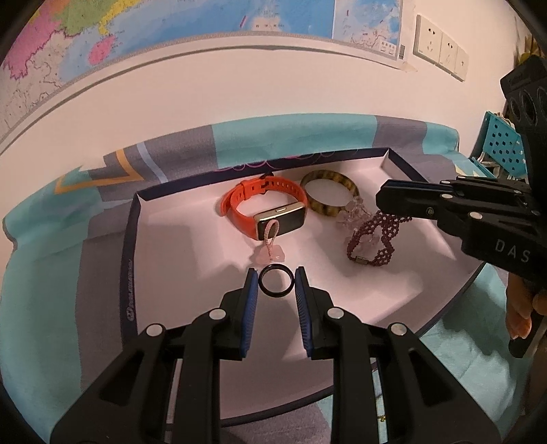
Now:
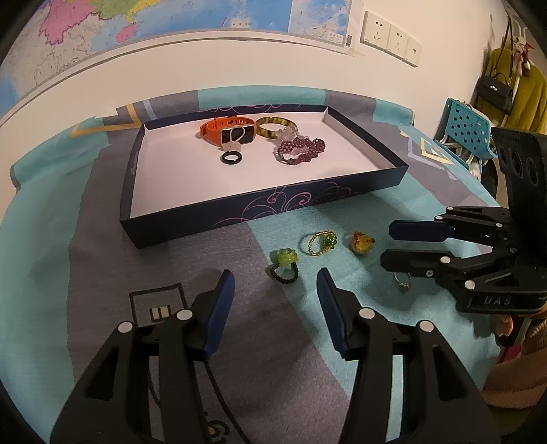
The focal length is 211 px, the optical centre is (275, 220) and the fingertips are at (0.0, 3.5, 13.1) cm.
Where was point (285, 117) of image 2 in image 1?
[340, 171]
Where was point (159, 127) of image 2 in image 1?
[160, 196]
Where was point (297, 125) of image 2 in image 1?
[354, 181]
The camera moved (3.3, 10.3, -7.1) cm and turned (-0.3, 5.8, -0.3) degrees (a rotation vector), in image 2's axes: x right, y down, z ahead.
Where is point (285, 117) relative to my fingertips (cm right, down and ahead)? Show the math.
Match in image 1: (340, 171)
Lens distortion: too large to triangulate
Estimated depth: about 30.7 cm
Right of the camera: about 1.7 cm
Down from the camera: about -16.4 cm
Offset = (right, down, depth) - fingertips = (1.7, -16.4, 30.7) - (0.0, 3.5, 13.1) = (1.7, -19.9, 17.6) cm
Between the fingers? no
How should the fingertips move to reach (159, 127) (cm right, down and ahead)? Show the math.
Match in image 1: (160, 196)
Lens distortion: too large to triangulate
Estimated depth: about 23.5 cm
Right of the camera: about -15.8 cm
Down from the camera: about -12.7 cm
Offset = (right, down, depth) - fingertips = (-15.8, -12.7, 23.5) - (0.0, 3.5, 13.1) = (-15.8, -16.2, 10.4) cm
Between the fingers? no
